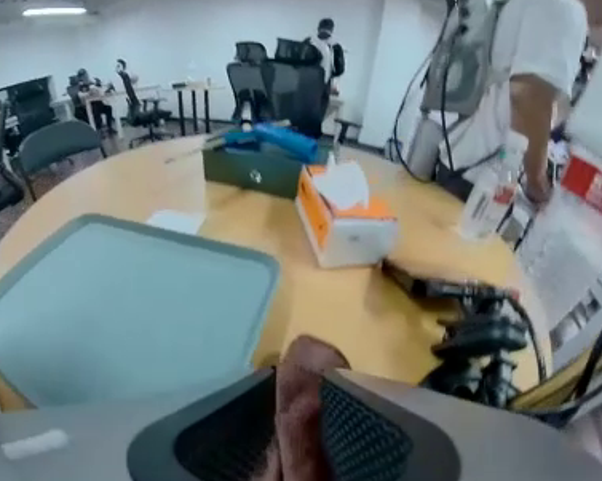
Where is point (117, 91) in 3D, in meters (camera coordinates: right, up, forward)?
(-2.937, 2.423, 2.985)

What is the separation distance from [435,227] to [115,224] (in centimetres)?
55.5

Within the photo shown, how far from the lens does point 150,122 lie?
278.2 cm

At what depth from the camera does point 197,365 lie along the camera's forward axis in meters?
0.18

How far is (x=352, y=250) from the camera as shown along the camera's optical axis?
0.946 ft

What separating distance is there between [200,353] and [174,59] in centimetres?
494.6

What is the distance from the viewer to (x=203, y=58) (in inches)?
132.88

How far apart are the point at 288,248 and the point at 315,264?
45mm

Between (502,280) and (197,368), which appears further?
(502,280)

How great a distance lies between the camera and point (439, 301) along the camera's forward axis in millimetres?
276

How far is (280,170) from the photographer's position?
0.41m

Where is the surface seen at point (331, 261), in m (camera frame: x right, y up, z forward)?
(0.037, -0.025, 0.293)

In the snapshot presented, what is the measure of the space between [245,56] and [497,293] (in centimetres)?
248.9

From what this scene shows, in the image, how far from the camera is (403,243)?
37.5 centimetres

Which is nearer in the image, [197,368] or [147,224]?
[197,368]

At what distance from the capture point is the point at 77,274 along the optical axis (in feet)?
0.77

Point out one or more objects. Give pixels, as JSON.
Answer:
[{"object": "brown cloth", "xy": [301, 393]}]
